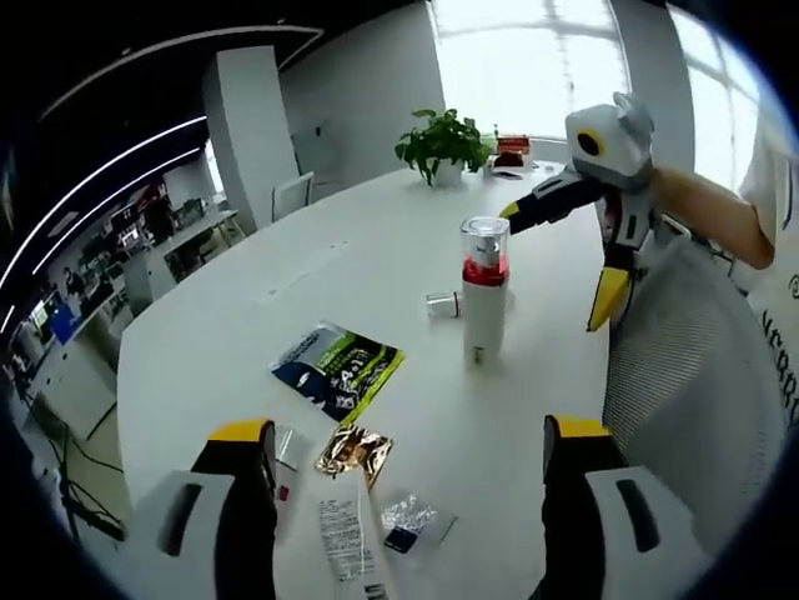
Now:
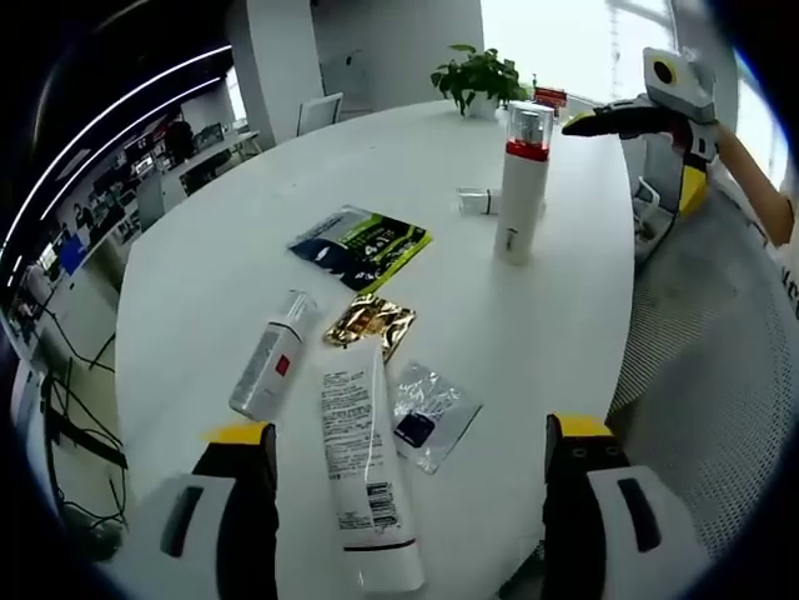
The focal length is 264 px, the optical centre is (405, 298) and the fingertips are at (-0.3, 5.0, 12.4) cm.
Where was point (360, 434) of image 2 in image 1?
[354, 550]
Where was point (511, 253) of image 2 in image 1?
[479, 366]
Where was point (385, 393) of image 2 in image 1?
[371, 513]
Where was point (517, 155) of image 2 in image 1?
[474, 283]
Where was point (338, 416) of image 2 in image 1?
[335, 537]
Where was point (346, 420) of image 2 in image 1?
[342, 540]
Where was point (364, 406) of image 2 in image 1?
[355, 530]
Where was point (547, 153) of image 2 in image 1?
[503, 273]
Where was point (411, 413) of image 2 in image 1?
[396, 528]
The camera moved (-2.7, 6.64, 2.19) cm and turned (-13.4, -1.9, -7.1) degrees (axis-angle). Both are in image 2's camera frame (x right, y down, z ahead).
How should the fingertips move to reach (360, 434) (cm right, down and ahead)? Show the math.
Same point in image 1: (354, 550)
Lens distortion: too large to triangulate
Depth by eye ≈ 14.6 cm
Right of the camera ≈ -2.8 cm
Down from the camera ≈ 8.4 cm
Offset = (right, down, depth) − fingertips = (-2.8, 8.4, 14.6) − (-0.3, 5.0, 12.4) = (-2.5, 3.4, 2.2) cm
If I closed now, would that point be between the fingertips? no
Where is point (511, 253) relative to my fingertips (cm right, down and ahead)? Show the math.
Same point in image 1: (479, 366)
Lens distortion: too large to triangulate
Depth by eye ≈ 26.0 cm
Right of the camera ≈ 11.2 cm
Down from the camera ≈ -4.8 cm
Offset = (right, down, depth) − fingertips = (11.2, -4.8, 26.0) − (-0.3, 5.0, 12.4) = (11.5, -9.8, 13.6) cm
If I closed now, would that point be between the fingertips? no
